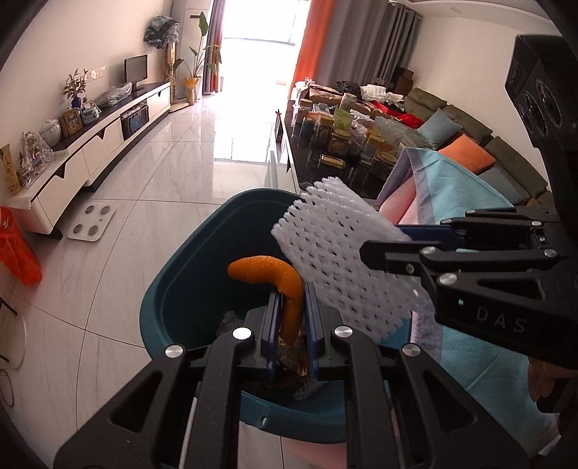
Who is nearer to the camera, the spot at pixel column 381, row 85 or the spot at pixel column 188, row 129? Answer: It looks like the spot at pixel column 188, row 129 is nearer.
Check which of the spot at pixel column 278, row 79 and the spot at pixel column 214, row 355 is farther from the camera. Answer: Farther: the spot at pixel column 278, row 79
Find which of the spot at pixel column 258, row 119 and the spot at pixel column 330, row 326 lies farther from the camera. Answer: The spot at pixel column 258, row 119 lies farther out.
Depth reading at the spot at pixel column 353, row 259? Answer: Roughly 0.13 metres from the viewpoint.
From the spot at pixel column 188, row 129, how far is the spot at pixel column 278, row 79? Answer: Roughly 2.06 metres.
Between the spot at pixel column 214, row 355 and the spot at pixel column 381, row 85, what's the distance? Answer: They're about 3.86 metres apart.
